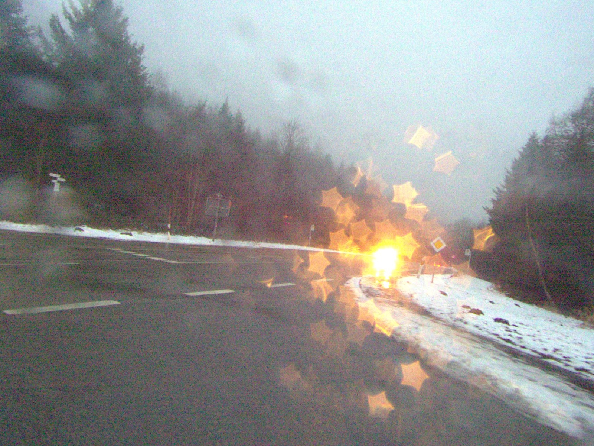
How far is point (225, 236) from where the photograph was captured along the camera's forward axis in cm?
3695

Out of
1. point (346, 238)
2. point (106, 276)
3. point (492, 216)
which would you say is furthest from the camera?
point (346, 238)

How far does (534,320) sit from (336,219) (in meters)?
55.2

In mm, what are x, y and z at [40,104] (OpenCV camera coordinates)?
(-20310, -9017, 30107)

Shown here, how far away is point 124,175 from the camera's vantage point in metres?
32.6

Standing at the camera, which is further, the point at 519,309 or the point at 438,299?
the point at 519,309

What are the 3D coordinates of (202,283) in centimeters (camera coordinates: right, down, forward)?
(-233, 143, 914)

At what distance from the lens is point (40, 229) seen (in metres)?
18.5

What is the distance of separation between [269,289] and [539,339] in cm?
619

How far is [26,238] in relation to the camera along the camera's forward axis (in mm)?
13706

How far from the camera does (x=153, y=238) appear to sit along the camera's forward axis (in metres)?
23.5

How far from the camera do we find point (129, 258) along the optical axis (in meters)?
11.6

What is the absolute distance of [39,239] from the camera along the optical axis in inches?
543

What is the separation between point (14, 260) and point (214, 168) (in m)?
25.1

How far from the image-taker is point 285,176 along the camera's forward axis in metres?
56.9

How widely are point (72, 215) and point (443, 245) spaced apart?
835 inches

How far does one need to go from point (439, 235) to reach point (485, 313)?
7.35 m

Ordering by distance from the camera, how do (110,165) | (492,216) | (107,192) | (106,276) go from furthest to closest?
(492,216)
(107,192)
(110,165)
(106,276)

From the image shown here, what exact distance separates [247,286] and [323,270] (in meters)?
7.77

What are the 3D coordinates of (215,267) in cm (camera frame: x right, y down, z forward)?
(-276, 144, 1254)

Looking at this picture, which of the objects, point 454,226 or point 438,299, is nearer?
point 438,299

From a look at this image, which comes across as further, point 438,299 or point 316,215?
point 316,215

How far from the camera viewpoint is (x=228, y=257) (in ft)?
55.1
